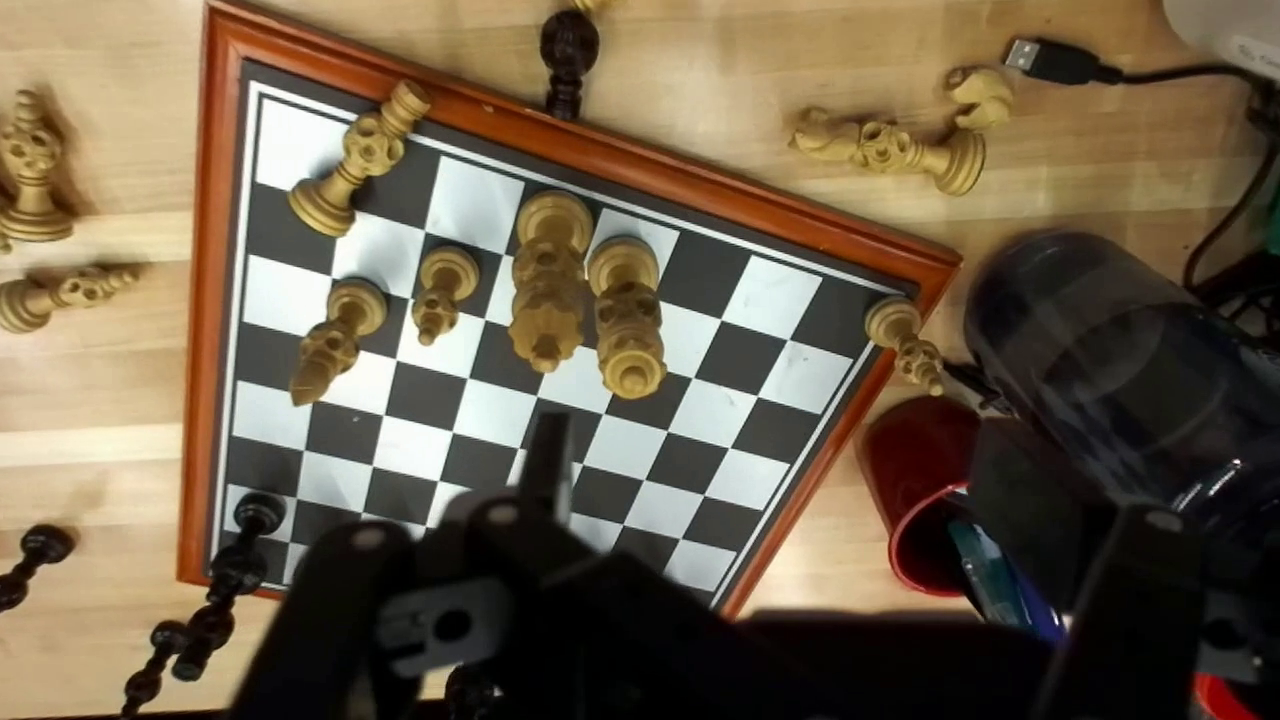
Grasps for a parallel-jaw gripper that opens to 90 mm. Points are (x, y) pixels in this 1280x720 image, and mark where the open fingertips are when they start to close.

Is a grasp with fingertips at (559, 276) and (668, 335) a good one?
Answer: No

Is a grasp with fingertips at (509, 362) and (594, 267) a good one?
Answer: Yes

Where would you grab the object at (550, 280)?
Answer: [[492, 372], [611, 253]]

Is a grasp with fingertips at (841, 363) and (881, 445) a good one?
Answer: No

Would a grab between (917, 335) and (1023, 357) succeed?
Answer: No

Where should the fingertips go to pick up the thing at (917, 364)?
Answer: [[872, 364], [952, 340]]

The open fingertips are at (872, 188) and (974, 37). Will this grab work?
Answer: Yes

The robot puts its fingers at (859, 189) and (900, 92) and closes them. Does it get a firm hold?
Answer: Yes

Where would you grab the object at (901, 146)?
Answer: [[866, 185], [906, 99]]

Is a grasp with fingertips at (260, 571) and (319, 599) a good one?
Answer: No

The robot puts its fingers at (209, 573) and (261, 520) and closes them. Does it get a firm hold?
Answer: Yes

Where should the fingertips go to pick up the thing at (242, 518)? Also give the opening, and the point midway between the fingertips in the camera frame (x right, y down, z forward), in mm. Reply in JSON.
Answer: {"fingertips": [[210, 533], [272, 565]], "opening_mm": 38, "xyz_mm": [-231, 108, 423]}

